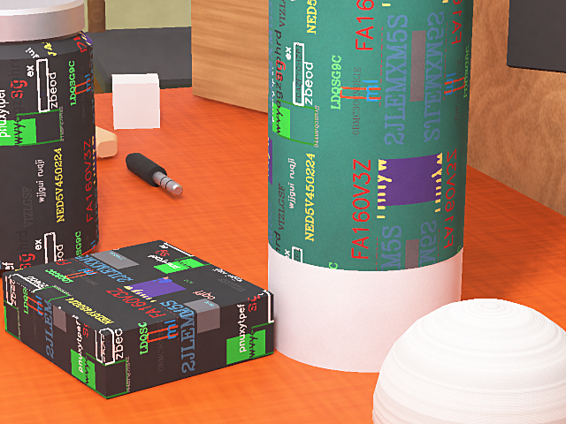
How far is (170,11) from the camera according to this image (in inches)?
166.51

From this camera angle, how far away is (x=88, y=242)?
0.66 meters

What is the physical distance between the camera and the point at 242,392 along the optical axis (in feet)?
1.74

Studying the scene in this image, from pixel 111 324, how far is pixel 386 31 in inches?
5.60

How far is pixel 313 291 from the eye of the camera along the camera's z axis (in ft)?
1.79

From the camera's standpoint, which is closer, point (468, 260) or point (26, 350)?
point (26, 350)

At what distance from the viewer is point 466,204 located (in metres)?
0.76

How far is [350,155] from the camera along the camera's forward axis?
52.6 centimetres

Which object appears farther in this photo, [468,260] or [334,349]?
[468,260]

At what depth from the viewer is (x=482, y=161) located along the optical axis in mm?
821

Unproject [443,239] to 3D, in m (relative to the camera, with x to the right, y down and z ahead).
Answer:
(0.060, 0.010, 0.547)

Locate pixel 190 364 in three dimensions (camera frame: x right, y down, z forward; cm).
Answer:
(-3.4, 5.6, 54.2)

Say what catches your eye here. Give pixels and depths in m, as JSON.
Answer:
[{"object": "plug", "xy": [151, 173], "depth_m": 0.787}]

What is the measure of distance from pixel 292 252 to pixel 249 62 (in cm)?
41.7

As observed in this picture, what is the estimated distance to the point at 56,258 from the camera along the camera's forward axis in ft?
2.13

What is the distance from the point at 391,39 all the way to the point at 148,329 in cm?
13.5

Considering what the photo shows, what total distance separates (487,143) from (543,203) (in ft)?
0.21

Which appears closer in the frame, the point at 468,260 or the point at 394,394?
the point at 394,394
